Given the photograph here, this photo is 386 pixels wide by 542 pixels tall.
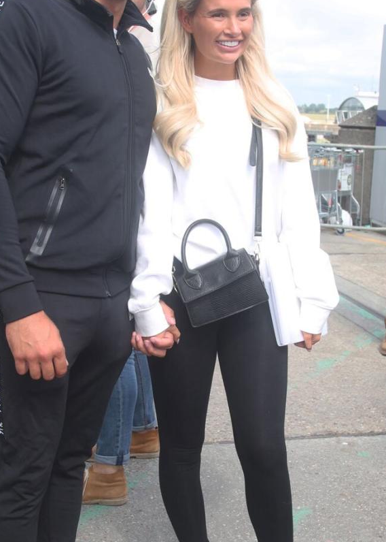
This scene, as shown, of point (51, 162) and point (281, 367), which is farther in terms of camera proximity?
point (281, 367)

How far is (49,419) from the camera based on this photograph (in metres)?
2.13

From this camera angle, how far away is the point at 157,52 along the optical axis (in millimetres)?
2570

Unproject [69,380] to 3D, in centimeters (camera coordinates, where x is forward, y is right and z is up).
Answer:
(226, -35, -31)

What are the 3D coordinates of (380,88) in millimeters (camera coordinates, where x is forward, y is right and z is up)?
(14971, 3376, 3290)

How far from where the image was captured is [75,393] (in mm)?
2274

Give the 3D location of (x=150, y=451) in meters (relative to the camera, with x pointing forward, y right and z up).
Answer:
(3.89, -0.21, -0.88)

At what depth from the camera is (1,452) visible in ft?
7.04

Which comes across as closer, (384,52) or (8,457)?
(8,457)

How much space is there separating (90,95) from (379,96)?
13.9 m

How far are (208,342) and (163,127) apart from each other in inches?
25.5

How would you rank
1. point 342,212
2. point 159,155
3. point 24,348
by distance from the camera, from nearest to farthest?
point 24,348 < point 159,155 < point 342,212

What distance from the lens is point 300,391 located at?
4.84 metres

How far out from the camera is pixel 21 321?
195 cm

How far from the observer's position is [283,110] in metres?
2.40

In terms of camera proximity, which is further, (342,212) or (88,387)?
(342,212)

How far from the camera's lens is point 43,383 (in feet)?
6.85

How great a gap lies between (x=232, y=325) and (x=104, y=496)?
54.3 inches

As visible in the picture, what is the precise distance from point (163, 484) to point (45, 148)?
1.18 m

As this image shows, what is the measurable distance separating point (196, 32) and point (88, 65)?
0.50m

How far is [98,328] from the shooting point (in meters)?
2.19

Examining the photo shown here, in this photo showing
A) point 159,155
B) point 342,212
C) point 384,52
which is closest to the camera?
point 159,155

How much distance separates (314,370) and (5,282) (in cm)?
360
